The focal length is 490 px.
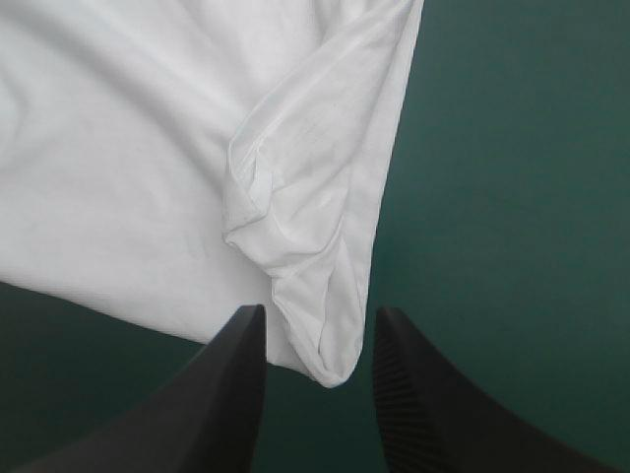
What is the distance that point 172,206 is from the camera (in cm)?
28.3

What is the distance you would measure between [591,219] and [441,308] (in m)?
0.097

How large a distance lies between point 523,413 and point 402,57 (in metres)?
0.212

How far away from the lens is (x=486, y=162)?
0.905 feet

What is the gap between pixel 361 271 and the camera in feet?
0.908

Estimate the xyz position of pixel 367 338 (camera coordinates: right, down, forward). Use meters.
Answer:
(0.031, 0.072, 0.280)

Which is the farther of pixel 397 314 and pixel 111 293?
pixel 111 293

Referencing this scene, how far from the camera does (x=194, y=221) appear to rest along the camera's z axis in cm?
28.3

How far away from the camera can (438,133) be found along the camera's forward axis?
27.7 centimetres

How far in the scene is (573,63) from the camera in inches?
10.73

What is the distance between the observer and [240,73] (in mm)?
281

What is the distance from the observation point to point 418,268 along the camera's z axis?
0.914 ft

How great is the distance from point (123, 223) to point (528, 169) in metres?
0.233

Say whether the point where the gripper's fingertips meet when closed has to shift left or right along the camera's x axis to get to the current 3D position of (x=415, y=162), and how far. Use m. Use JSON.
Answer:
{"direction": "right", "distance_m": 0.057}

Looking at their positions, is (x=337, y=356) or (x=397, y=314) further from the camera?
(x=337, y=356)

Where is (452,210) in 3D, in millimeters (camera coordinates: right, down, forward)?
(79, -2, 277)

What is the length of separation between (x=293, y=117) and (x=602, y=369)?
0.224 meters

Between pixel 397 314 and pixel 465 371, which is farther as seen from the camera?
pixel 465 371

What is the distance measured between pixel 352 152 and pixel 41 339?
0.212m

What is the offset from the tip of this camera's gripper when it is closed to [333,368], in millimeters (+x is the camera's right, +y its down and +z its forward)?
(9, 52, 144)

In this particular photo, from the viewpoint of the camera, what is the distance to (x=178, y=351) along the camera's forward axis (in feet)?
0.935

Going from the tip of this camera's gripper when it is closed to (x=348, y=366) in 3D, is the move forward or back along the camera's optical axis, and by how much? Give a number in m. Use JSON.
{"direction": "forward", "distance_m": 0.140}

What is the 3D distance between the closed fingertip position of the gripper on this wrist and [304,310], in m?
0.149

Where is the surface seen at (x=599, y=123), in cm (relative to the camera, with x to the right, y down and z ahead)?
(15.9, -5.0, 27.3)

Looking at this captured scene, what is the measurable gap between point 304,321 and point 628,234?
0.613 ft
